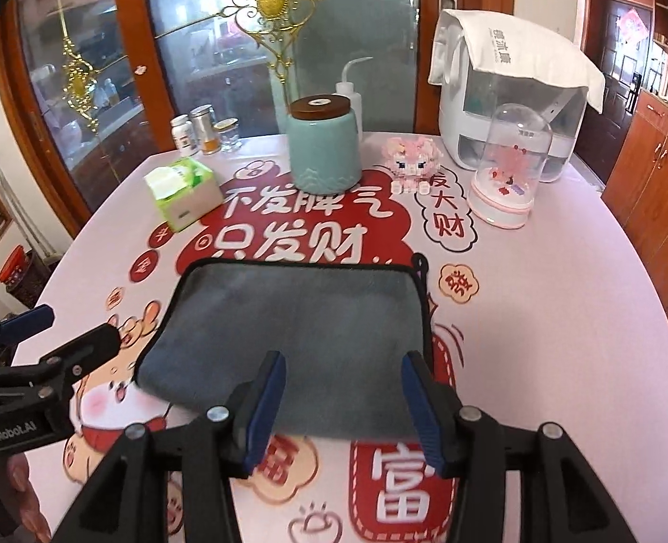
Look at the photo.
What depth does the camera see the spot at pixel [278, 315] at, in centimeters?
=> 29.7 centimeters
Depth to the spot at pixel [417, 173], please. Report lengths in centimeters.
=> 40.6 centimeters
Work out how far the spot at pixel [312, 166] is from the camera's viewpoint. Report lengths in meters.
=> 0.397 meters
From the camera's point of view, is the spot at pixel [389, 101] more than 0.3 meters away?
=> Yes
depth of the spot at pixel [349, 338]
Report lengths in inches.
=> 10.8 inches
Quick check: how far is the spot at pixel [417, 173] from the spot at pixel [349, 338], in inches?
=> 10.7 inches
